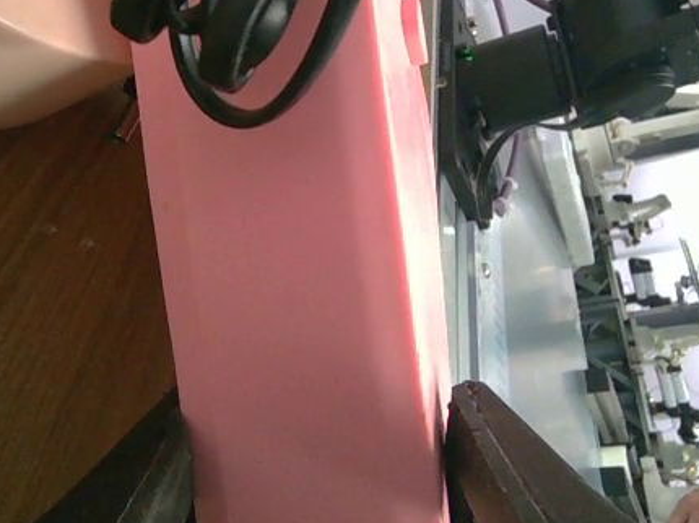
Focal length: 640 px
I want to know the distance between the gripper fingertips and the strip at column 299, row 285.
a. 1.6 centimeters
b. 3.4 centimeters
b
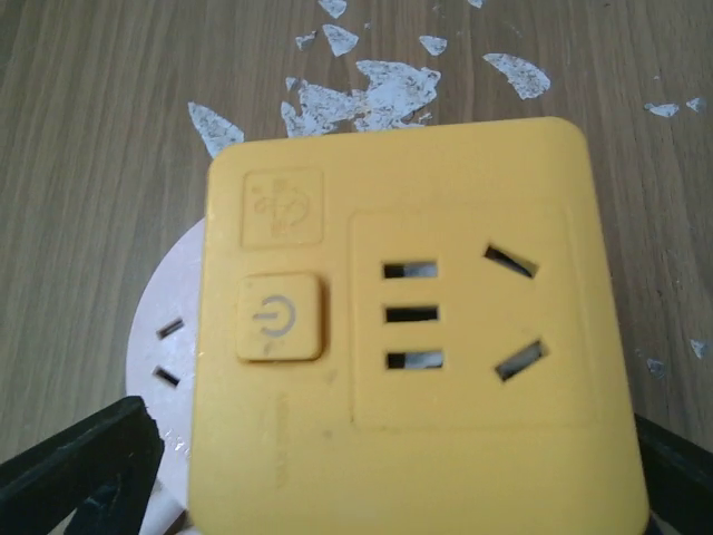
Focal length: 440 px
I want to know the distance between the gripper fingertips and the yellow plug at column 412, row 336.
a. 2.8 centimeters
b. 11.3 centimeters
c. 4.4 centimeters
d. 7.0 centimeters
c
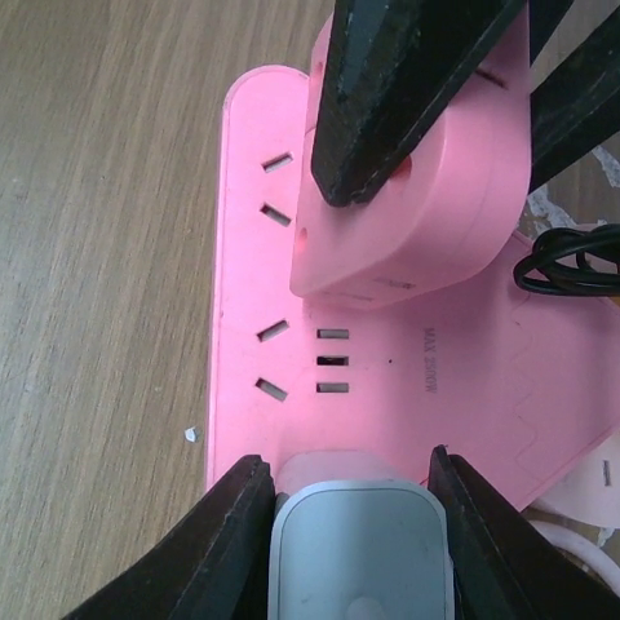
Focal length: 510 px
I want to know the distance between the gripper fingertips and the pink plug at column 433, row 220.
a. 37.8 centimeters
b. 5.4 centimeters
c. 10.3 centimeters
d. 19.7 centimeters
b
